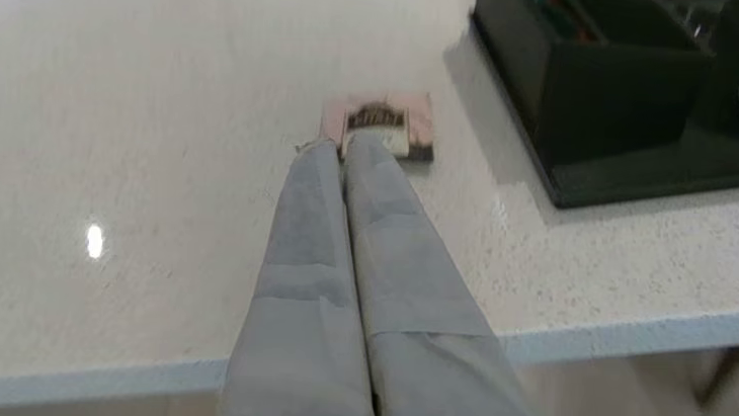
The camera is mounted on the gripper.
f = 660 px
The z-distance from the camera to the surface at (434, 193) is 48.6 centimetres.
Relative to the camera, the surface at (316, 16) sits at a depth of 66.1 centimetres.
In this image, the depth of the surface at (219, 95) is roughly 57.6 centimetres.
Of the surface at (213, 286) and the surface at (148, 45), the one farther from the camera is the surface at (148, 45).
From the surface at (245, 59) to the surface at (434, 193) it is 24.5 centimetres.
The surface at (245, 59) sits 61.3 centimetres from the camera.
